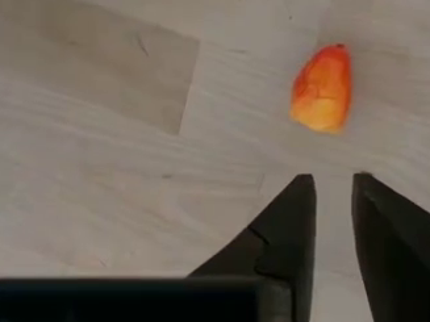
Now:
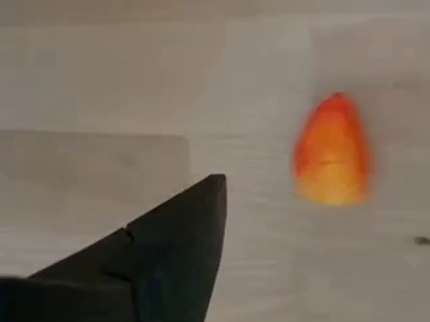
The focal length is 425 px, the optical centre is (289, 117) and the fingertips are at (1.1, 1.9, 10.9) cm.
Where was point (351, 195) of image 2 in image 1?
[333, 126]
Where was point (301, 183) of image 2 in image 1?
[297, 107]
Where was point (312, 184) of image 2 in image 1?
[305, 111]
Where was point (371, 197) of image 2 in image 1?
[343, 131]
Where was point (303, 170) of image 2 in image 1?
[301, 97]
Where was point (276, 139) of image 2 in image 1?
[275, 64]
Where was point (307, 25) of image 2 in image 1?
out of view
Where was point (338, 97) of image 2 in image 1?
[341, 48]
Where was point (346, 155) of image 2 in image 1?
[338, 96]
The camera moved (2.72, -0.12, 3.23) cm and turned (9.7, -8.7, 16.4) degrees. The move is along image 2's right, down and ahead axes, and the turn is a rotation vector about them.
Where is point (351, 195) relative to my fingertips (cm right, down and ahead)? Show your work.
Match in image 1: (333, 126)
Lens distortion: small
Corrected for the turn = (333, 126) rotated by (-9.7, 8.7, -16.4) degrees = (412, 176)
Disparity in x = 412 − 351 = 61 px
Pixels from centre = 412 − 289 = 123 px
Depth = (focal length × move right − pixels from centre × move ahead) / disparity = (425 × 2.72 − 123 × 3.23) / 61 = (1156 − 397.29) / 61 = 758.71 / 61 = 12.4 cm
Right of the camera = (x − centre x) × depth / focal length = (351 − 289) × 12.4 / 425 = 1.8 cm
Down from the camera = (y − centre y) × depth / focal length = (195 − 117) × 12.4 / 425 = 2.3 cm
Offset = (right, down, depth) − fingertips = (1.8, 2.3, 12.4) − (1.1, 1.9, 10.9) = (0.7, 0.4, 1.5) cm
Would closing now pinch that exact spot? maybe
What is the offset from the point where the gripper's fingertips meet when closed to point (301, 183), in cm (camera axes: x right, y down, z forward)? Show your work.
Match in image 1: (297, 107)
Lens distortion: small
Corrected for the turn = (297, 107) rotated by (-9.7, 8.7, -16.4) degrees = (369, 168)
Disparity in x = 369 − 301 = 68 px
Pixels from centre = 369 − 289 = 80 px
Depth = (focal length × move right − pixels from centre × move ahead) / disparity = (425 × 2.72 − 80 × 3.23) / 68 = (1156 − 258.4) / 68 = 897.6 / 68 = 13.2 cm
Right of the camera = (x − centre x) × depth / focal length = (301 − 289) × 13.2 / 425 = 0.4 cm
Down from the camera = (y − centre y) × depth / focal length = (183 − 117) × 13.2 / 425 = 2.0 cm
Offset = (right, down, depth) − fingertips = (0.4, 2.0, 13.2) − (1.1, 1.9, 10.9) = (-0.7, 0.1, 2.3) cm
Would closing now pinch that exact spot? no
